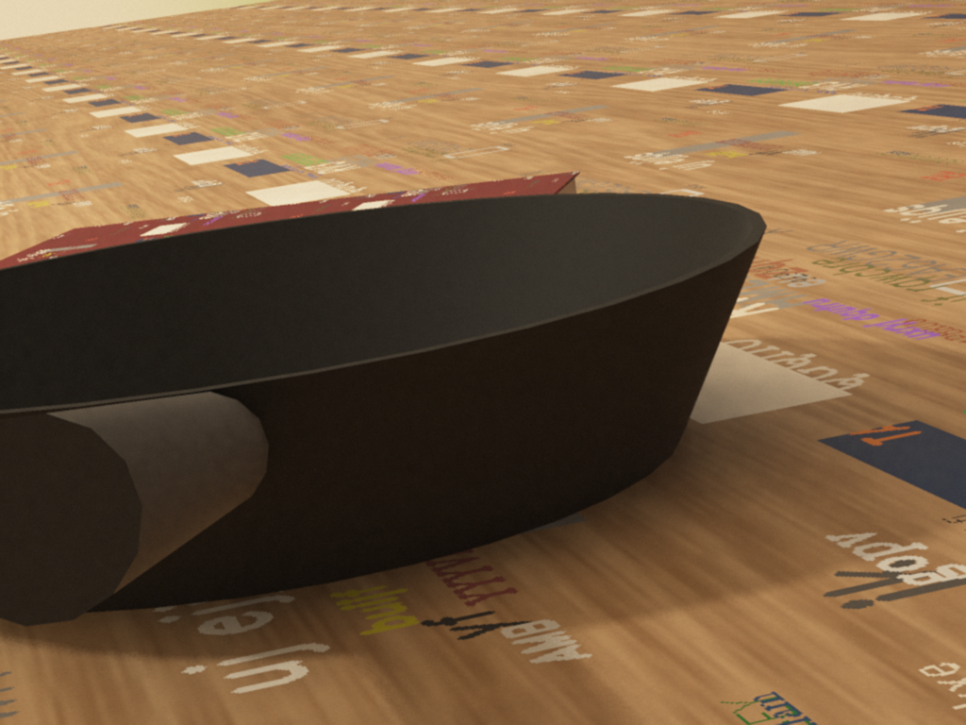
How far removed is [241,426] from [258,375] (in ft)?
0.81

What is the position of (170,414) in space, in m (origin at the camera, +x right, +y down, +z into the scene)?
(-0.041, 0.007, 0.302)

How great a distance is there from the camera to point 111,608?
1.431 feet

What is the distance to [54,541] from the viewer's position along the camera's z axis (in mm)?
235

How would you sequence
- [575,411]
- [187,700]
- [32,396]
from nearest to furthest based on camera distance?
1. [187,700]
2. [575,411]
3. [32,396]

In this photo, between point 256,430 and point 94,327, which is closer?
point 256,430

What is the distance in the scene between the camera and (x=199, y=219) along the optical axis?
0.93 m

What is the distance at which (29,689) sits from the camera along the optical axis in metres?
0.40

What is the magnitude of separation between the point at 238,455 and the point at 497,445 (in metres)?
0.09

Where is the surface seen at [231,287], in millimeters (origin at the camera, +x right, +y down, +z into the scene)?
(-69, -21, 627)

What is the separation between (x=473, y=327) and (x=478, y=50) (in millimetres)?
1532

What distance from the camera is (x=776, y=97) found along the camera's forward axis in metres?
1.27

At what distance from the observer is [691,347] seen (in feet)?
1.53

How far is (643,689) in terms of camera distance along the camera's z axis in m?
0.35

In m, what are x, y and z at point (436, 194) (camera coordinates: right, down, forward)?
(-0.018, -0.066, 0.901)

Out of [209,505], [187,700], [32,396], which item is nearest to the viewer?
[209,505]

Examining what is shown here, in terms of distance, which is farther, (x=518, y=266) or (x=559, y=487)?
(x=518, y=266)

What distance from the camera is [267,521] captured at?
42.3cm

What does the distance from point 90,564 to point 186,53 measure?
2775mm

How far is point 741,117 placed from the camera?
46.76 inches

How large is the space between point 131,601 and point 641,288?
18.2cm

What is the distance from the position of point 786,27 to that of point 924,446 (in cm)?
139.9
